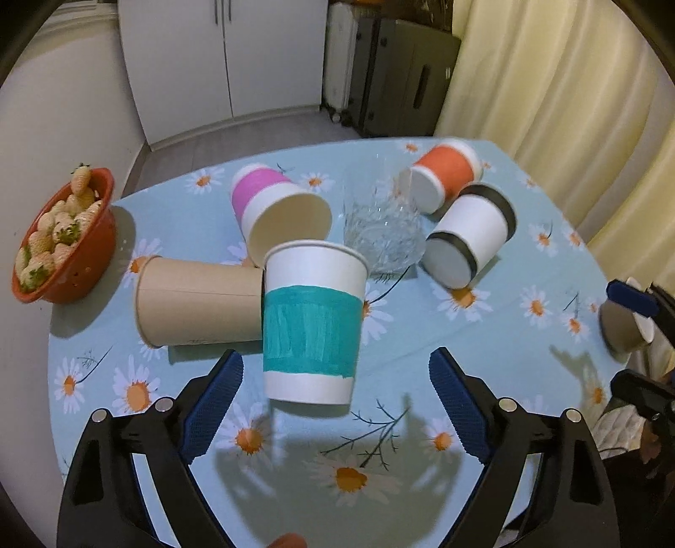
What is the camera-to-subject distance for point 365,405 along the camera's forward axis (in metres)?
0.174

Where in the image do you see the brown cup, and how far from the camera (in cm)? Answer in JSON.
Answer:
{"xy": [198, 302], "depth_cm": 14.6}

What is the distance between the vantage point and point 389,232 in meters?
0.199

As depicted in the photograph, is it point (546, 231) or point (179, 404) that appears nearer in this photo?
point (179, 404)

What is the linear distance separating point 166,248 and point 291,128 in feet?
4.029

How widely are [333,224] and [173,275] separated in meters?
0.164

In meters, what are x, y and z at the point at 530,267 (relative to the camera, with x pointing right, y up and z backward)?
(0.238, 0.018, -0.258)

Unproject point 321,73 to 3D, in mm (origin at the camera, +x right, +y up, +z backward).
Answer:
(-95, 1138, -1088)

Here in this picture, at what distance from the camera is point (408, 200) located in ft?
0.645

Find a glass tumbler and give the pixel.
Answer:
(382,232)

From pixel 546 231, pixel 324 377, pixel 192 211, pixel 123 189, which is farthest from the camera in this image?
pixel 123 189

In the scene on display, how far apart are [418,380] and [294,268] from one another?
12.7cm

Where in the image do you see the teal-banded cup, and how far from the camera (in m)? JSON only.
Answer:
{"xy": [312, 325], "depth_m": 0.139}

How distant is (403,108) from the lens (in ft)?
2.977

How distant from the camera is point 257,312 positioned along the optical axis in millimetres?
158

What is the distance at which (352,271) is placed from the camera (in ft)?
0.519

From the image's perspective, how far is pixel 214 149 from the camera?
3.452 ft

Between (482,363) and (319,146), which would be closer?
(482,363)

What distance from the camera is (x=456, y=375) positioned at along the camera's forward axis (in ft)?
0.289

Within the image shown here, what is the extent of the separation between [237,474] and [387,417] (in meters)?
0.119
